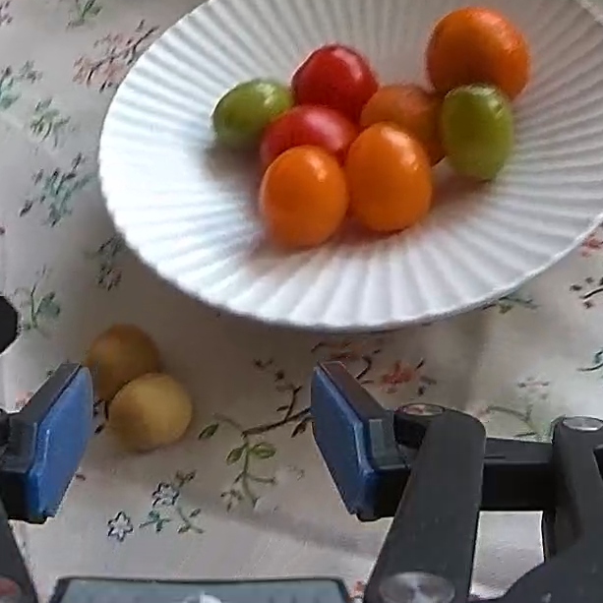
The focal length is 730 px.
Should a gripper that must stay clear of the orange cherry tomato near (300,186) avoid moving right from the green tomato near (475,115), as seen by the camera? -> No.
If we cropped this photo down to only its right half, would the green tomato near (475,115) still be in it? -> Yes.
